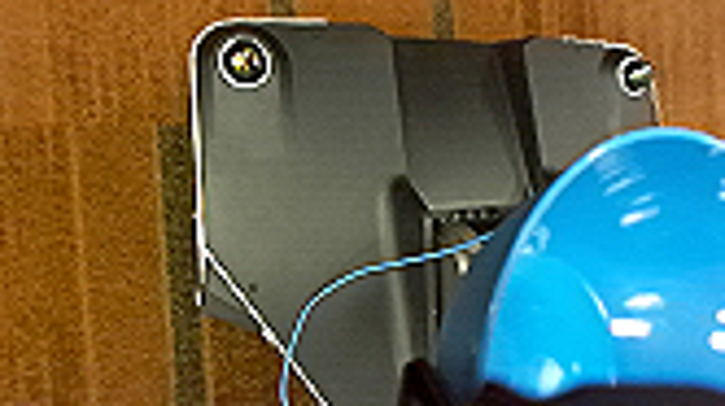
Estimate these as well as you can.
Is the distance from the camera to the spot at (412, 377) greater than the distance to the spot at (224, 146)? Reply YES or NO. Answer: NO
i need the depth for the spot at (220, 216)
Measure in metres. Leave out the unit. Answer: 0.394
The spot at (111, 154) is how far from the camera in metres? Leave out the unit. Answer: 0.636
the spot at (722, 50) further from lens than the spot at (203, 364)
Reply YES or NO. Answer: YES
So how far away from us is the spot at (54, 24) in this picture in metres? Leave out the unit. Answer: 0.618
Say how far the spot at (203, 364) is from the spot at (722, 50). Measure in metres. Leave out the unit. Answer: 1.482
